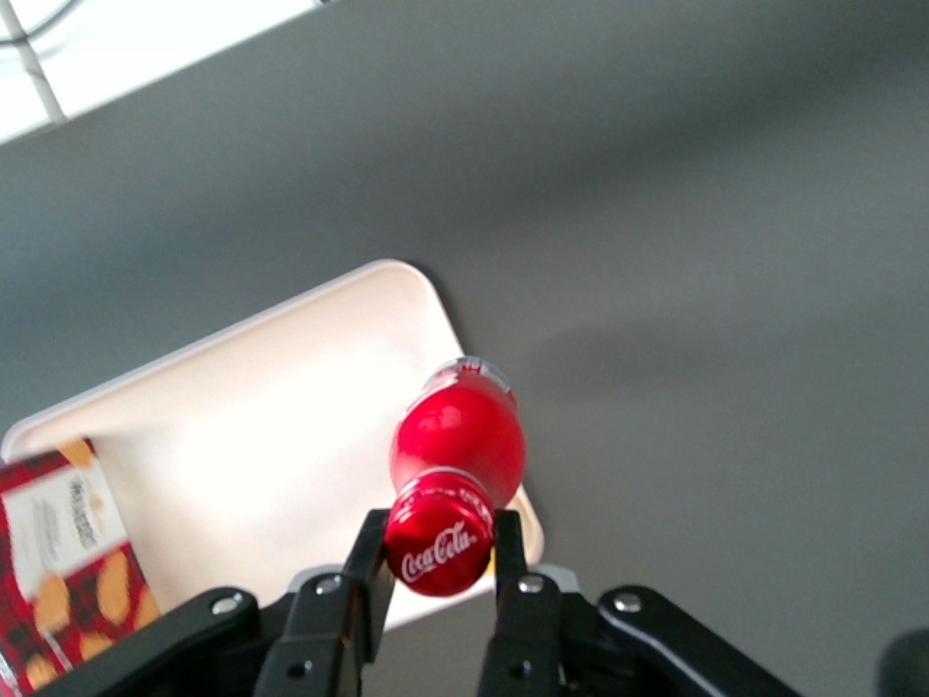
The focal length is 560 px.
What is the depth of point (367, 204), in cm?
41.4
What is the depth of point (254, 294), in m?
0.423
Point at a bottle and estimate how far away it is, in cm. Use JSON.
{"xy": [459, 446], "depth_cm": 17.5}
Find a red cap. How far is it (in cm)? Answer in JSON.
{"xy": [440, 523], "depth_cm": 13.1}
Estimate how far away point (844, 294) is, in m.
0.413
